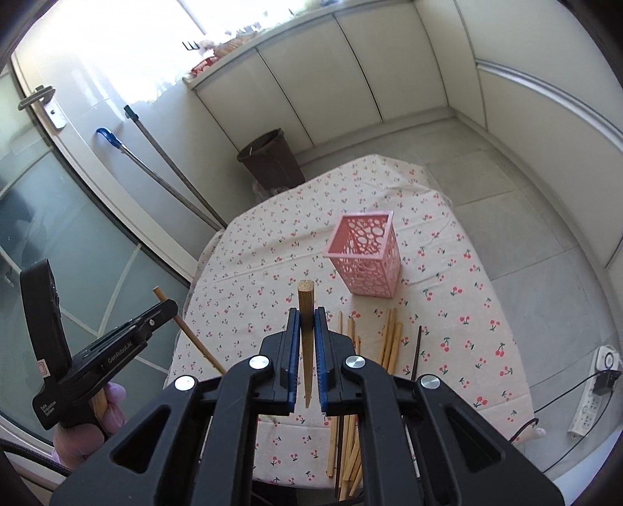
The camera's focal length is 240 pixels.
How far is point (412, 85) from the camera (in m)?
0.885
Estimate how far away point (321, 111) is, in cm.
105.4
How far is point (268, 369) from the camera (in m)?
0.073
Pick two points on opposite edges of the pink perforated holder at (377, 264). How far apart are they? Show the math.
Physical size ≈ 11.7 cm
Opposite edges: (359, 213), (364, 295)
Apparent size = √((364 - 359)² + (295 - 213)²) = 82 px
